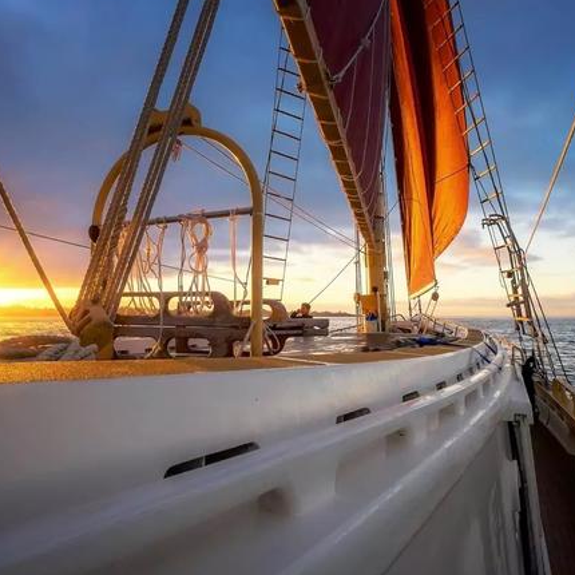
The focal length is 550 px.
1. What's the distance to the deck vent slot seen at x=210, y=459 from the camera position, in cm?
Roughly 137.2 centimeters.
